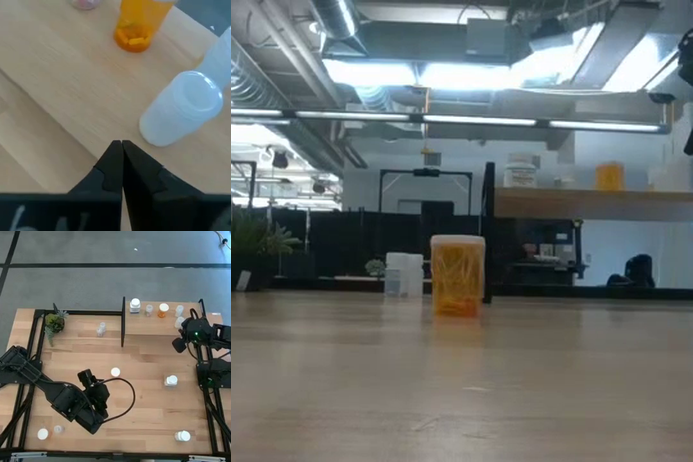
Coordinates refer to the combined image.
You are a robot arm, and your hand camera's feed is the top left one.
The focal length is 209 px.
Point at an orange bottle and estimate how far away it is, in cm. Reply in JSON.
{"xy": [137, 23], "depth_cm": 17.7}
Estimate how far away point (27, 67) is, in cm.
17.9
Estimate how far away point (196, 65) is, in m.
0.195
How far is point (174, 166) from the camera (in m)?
0.163
